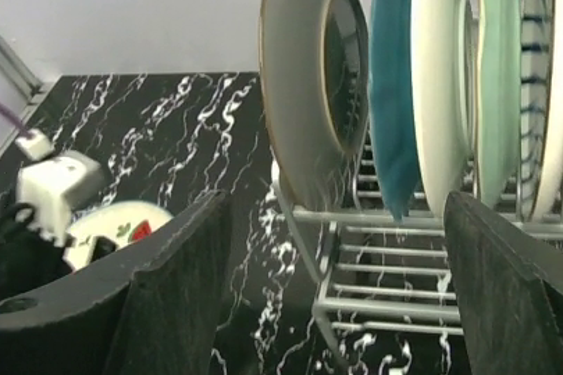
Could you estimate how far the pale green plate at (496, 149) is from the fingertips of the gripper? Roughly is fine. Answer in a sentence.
The distance separating the pale green plate at (496, 149) from the fingertips is 18 cm.
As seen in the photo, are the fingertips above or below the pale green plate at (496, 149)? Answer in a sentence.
The fingertips appear below the pale green plate at (496, 149) in the photo.
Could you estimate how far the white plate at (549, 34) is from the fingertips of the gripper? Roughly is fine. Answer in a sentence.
The distance separating the white plate at (549, 34) from the fingertips is 19 cm.
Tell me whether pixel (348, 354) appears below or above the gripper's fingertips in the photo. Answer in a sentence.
Pixel (348, 354) appears below the gripper's fingertips in the photo.
